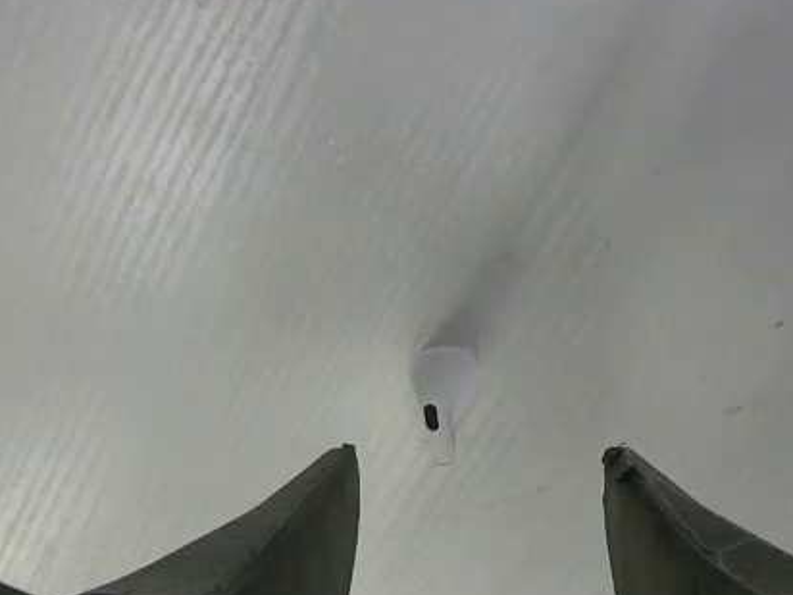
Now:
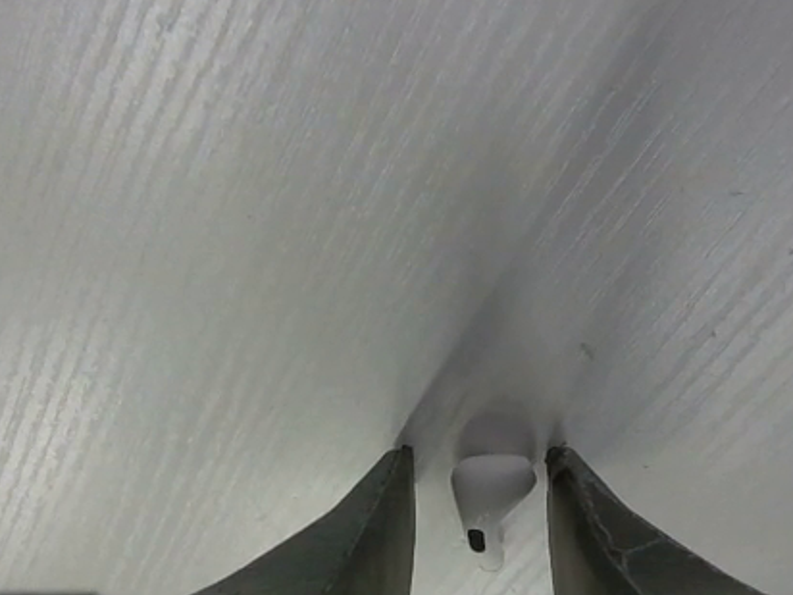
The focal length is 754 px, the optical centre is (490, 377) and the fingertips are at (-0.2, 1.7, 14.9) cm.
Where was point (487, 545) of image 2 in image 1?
[440, 423]
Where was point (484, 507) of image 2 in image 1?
[436, 390]
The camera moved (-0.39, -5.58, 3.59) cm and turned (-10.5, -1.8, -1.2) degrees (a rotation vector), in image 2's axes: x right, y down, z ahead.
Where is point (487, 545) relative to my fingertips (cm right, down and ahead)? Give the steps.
In image 1: (440, 423)
Lens distortion: small
Corrected for the turn = (440, 423) rotated by (10.5, 1.8, 1.2) degrees = (464, 284)
Shift in y = 284 - 545 = -261 px
Pixels from centre = 284 - 377 = -93 px
Depth = (focal length * move down - pixels from centre * move ahead) / shift = (754 * (-5.58) - (-93) * 3.59) / (-261) = (-4207.32 - (-333.87)) / (-261) = -3873.45 / (-261) = 14.8 cm
Right of the camera = (x - centre x) * depth / focal length = (487 - 490) * 14.8 / 754 = -0.1 cm
Down from the camera = (y - centre y) * depth / focal length = (545 - 377) * 14.8 / 754 = 3.3 cm
From the fingertips = (right, down, depth) - fingertips = (-0.1, 3.3, 14.8) - (-0.2, 1.7, 14.9) = (0.1, 1.6, -0.1) cm
Between the fingers? yes
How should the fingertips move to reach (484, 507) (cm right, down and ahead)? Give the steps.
In image 1: (436, 390)
Lens distortion: small
Corrected for the turn = (436, 390) rotated by (10.5, 1.8, 1.2) degrees = (460, 250)
Shift in y = 250 - 507 = -257 px
Pixels from centre = 250 - 377 = -127 px
Depth = (focal length * move down - pixels from centre * move ahead) / shift = (754 * (-5.58) - (-127) * 3.59) / (-257) = (-4207.32 - (-455.93)) / (-257) = -3751.39 / (-257) = 14.6 cm
Right of the camera = (x - centre x) * depth / focal length = (484 - 490) * 14.6 / 754 = -0.1 cm
Down from the camera = (y - centre y) * depth / focal length = (507 - 377) * 14.6 / 754 = 2.5 cm
From the fingertips = (right, down, depth) - fingertips = (-0.1, 2.5, 14.6) - (-0.2, 1.7, 14.9) = (0.1, 0.8, -0.3) cm
Between the fingers? yes
